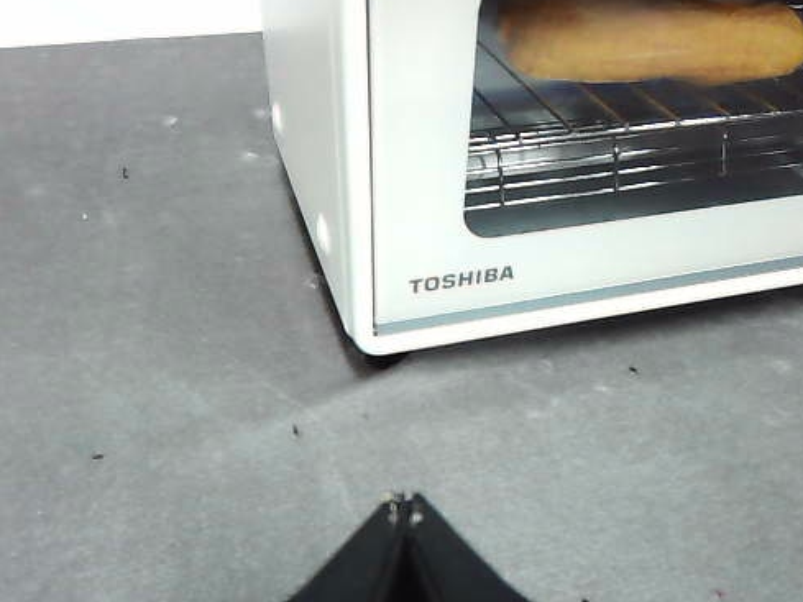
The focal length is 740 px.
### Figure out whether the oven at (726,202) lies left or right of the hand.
right

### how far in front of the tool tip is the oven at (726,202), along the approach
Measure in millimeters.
188

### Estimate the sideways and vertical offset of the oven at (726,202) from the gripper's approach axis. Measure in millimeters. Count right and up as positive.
123, 30

